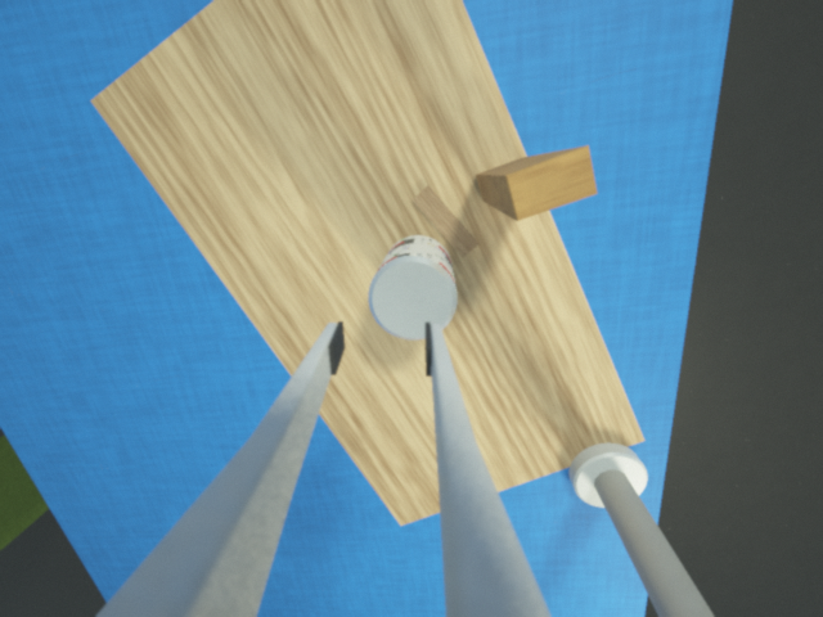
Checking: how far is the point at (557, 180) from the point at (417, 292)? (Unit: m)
0.133 metres.
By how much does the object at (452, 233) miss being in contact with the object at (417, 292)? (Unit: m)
0.008 metres.
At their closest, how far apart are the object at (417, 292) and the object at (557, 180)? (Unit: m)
0.060 metres.
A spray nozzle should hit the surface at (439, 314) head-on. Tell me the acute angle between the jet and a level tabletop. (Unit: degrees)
90 degrees.
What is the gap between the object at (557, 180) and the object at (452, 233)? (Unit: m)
0.031 metres.
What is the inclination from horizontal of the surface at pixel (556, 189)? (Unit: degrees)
0 degrees.
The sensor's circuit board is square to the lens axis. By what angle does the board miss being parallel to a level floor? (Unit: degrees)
21 degrees.
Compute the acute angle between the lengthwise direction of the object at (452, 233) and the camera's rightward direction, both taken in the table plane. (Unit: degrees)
47 degrees.
